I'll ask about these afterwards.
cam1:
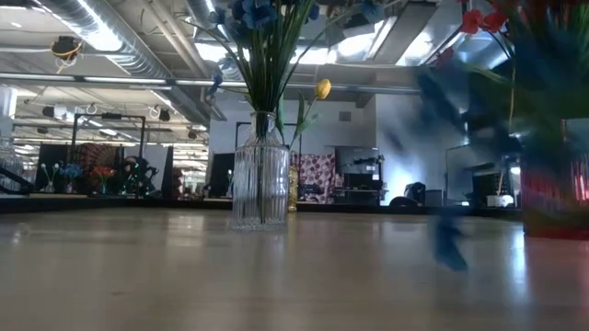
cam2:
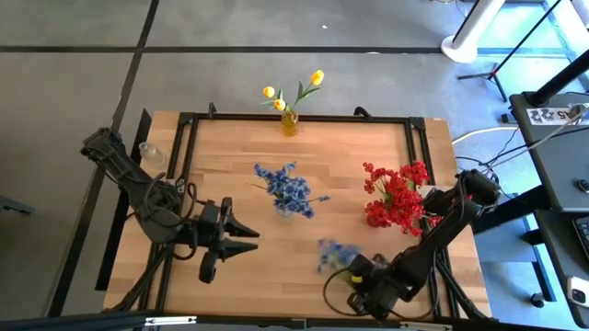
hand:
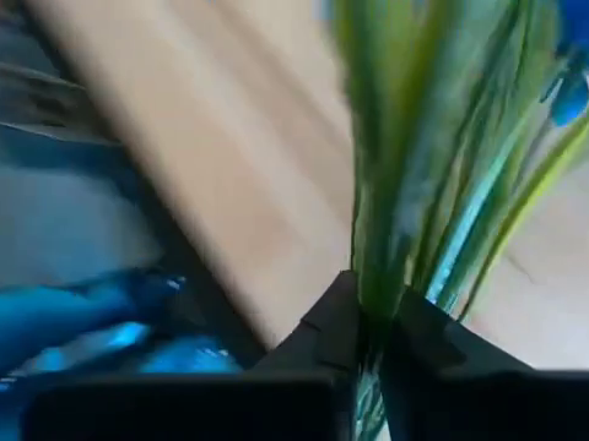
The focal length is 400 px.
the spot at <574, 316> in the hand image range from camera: 15.3 cm
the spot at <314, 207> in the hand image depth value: 19.5 cm
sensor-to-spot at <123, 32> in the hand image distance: 22.7 cm
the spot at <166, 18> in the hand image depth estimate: 21.5 cm
